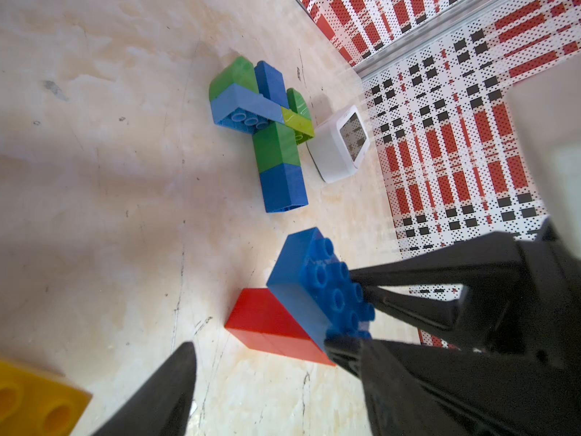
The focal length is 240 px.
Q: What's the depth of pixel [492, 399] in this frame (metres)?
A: Around 0.079 metres.
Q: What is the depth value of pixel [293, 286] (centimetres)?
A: Around 10.9 centimetres.
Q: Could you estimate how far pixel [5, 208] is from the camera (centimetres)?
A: Around 10.1 centimetres.
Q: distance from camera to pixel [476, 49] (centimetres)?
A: Around 59.4 centimetres.
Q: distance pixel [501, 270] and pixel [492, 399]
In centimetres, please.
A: Around 5.1 centimetres.
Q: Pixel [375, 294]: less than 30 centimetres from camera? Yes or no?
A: Yes.
